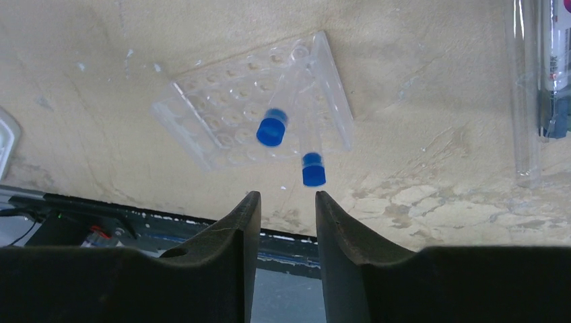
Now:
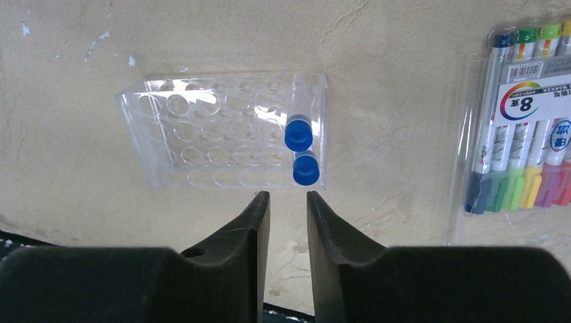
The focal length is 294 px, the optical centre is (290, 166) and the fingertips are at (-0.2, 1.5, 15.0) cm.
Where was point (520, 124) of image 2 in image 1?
out of view
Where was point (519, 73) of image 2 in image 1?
out of view
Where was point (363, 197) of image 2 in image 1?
[409, 140]
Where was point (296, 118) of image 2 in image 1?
[269, 115]
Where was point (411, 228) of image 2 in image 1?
[475, 162]
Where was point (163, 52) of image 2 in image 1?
[176, 53]
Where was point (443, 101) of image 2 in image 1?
[481, 14]
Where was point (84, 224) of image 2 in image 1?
[182, 197]
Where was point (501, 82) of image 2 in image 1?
out of view
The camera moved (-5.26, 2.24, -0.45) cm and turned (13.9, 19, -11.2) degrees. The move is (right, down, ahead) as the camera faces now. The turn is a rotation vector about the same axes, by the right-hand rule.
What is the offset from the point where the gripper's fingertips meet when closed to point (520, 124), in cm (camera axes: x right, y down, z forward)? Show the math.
In image 1: out of view, so can't triangulate
Depth ~ 19.7 cm
Right of the camera ~ 15.6 cm
Down from the camera ~ -2.9 cm
From the fingertips = (right, down, depth) - fingertips = (15.6, -2.9, 19.7) - (-0.2, 1.5, 15.0) = (15.8, -4.4, 4.7) cm
If I closed now, would that point be between the fingertips? no
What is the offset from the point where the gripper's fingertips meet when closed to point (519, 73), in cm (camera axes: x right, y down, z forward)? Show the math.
In image 1: out of view, so can't triangulate
Depth ~ 18.0 cm
Right of the camera ~ 14.2 cm
Down from the camera ~ -5.8 cm
From the fingertips = (right, down, depth) - fingertips = (14.2, -5.8, 18.0) - (-0.2, 1.5, 15.0) = (14.4, -7.3, 3.0) cm
If I closed now, would that point be between the fingertips? no
